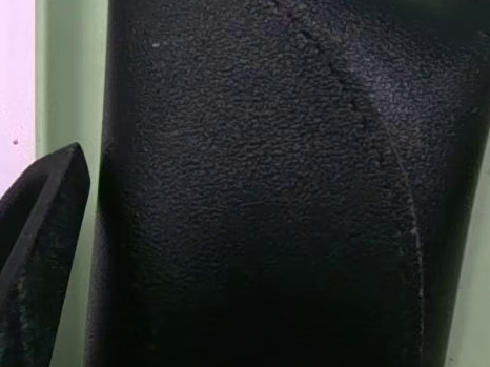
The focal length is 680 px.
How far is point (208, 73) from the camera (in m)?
0.110
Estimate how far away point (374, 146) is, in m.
0.108
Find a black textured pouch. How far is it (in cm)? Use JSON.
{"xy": [307, 58], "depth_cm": 10.8}
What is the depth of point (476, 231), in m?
0.135
